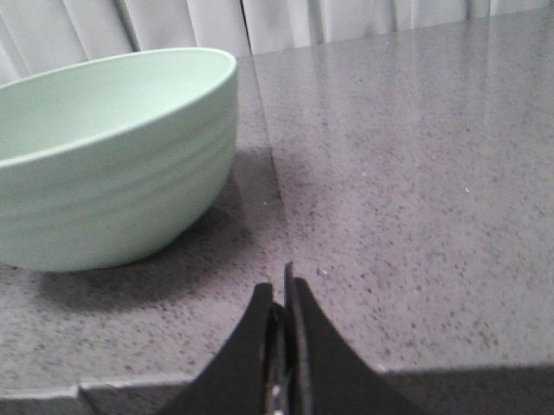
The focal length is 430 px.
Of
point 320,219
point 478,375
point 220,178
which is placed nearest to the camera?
point 478,375

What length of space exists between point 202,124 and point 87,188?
0.200 ft

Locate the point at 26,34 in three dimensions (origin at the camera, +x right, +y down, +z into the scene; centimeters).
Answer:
(-42.6, -28.1, 73.8)

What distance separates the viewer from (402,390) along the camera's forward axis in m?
0.18

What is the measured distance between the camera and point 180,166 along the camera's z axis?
0.21 metres

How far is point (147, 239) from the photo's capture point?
23.0cm

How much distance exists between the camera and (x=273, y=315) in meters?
0.09

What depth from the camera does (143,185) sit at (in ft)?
0.65

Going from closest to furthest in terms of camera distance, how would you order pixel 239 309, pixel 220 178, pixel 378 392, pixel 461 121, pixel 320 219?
1. pixel 378 392
2. pixel 239 309
3. pixel 220 178
4. pixel 320 219
5. pixel 461 121

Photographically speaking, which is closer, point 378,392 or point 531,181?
point 378,392

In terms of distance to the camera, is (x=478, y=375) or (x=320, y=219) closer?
(x=478, y=375)

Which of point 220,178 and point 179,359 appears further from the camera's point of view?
point 220,178

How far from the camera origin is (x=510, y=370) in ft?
0.55

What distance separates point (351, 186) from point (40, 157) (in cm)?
20.0

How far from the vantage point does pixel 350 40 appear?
0.71m

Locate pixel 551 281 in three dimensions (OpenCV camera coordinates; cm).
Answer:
(12.9, 3.9, 20.0)

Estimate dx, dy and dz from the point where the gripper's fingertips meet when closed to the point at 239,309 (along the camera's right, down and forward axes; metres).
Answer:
(-0.021, 0.025, 0.102)

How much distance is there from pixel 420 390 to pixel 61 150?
0.18 meters

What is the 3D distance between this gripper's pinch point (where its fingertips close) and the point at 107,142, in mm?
109

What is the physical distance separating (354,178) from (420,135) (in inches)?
3.33

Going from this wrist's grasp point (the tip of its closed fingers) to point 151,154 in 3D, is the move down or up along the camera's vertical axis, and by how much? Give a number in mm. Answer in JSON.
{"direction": "up", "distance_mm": 51}

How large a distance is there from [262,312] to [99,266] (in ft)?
0.56

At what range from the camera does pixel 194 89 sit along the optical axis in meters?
0.31

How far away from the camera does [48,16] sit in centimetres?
72.2

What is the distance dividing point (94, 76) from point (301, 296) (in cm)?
29.9

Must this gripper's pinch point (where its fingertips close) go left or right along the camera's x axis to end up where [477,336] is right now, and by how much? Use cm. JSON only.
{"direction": "right", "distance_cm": 8.3}

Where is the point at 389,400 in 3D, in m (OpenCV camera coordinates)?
(0.017, 0.030, 0.063)
